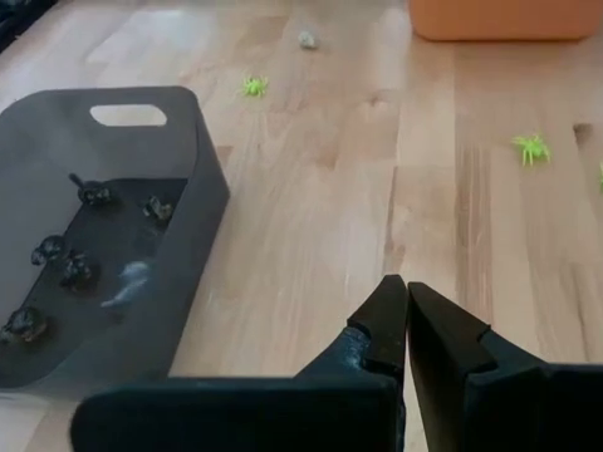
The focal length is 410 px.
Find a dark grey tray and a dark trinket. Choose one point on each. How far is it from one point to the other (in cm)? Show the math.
Dark grey tray: at (108, 344), depth ≈ 18.6 cm
Dark trinket: at (24, 328), depth ≈ 25.2 cm
Difference in the image plane ≈ 9.4 cm
Depth difference = 25.2 - 18.6 = 6.6 cm
Total distance = √(difference in the image plane² + depth difference²) = √(9.4² + 6.6²) = 11.5 cm
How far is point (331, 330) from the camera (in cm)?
24.8
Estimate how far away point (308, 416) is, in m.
0.036
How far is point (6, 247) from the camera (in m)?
0.266
